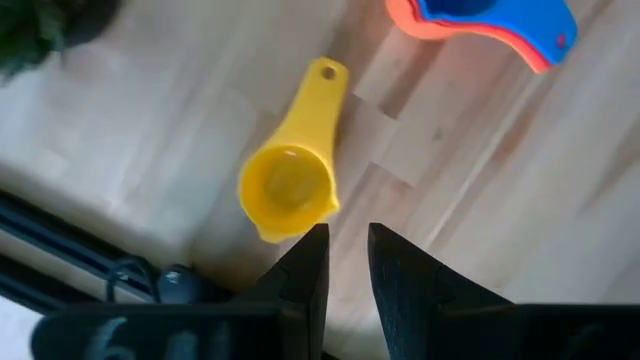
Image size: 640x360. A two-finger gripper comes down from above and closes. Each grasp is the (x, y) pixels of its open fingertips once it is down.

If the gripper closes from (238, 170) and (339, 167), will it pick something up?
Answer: Yes

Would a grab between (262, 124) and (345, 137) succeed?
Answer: Yes

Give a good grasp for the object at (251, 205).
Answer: [[242, 157], [342, 172]]

